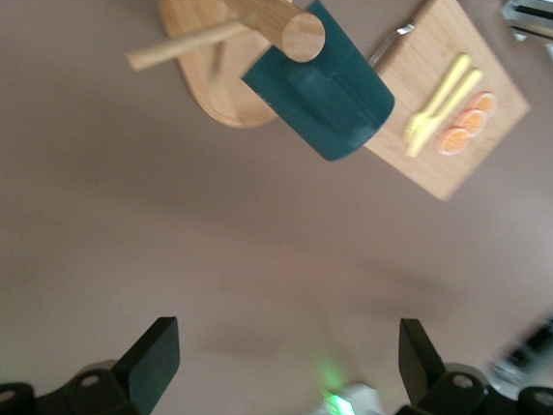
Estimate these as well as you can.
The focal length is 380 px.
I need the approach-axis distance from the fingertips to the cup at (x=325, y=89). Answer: 8.3 centimeters
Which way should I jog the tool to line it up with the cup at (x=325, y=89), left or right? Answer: Right
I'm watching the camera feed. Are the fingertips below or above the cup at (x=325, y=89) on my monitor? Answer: Below
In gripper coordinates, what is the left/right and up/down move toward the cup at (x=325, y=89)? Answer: Right 1.8 centimeters / up 12.4 centimeters
